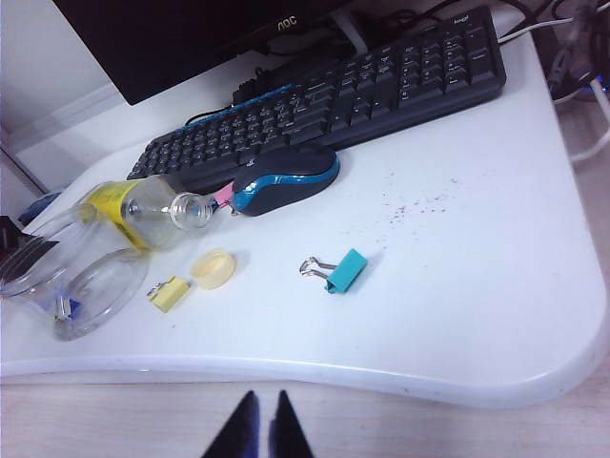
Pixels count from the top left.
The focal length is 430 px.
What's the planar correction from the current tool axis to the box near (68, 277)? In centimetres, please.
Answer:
left by 18.0 centimetres; down by 12.5 centimetres
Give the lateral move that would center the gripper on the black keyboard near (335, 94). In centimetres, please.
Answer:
right by 2.5 centimetres
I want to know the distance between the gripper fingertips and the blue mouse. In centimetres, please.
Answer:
approx. 25.8 centimetres
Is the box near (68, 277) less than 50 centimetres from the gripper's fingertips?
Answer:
yes
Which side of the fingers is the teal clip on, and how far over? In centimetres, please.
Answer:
right by 2.5 centimetres
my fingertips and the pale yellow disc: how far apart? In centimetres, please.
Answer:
approx. 23.2 centimetres
